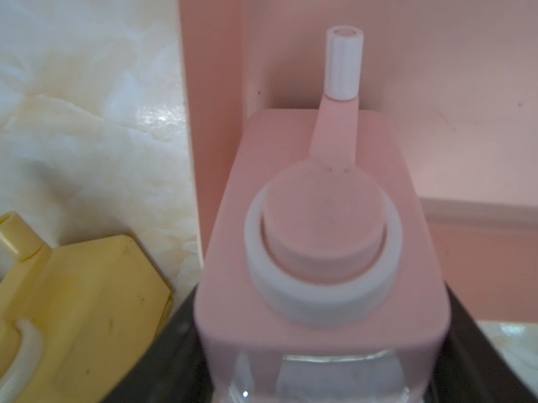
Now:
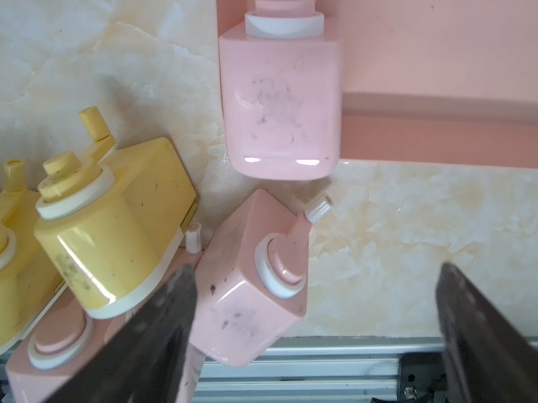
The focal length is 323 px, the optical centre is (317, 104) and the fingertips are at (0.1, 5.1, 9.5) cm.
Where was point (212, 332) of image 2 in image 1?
out of view
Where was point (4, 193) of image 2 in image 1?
out of view
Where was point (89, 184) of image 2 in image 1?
out of view
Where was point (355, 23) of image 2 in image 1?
[403, 117]
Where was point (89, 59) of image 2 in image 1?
[2, 140]
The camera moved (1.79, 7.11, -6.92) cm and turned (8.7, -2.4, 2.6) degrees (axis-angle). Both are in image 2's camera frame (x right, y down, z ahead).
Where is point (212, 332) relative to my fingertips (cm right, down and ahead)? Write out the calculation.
Same point in image 1: out of view, so can't triangulate
Estimated depth: about 18.5 cm
Right of the camera: about -6.0 cm
Down from the camera: about 12.3 cm
From the fingertips = (right, down, depth) - fingertips = (-6.0, 12.3, 18.5) - (0.1, 5.1, 9.5) = (-6.1, 7.2, 9.0) cm
Between the fingers? no
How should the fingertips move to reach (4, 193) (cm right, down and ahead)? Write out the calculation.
Same point in image 1: out of view, so can't triangulate
Estimated depth: about 21.8 cm
Right of the camera: about -21.1 cm
Down from the camera: about 5.7 cm
From the fingertips = (right, down, depth) - fingertips = (-21.1, 5.7, 21.8) - (0.1, 5.1, 9.5) = (-21.2, 0.6, 12.3) cm
Between the fingers? no
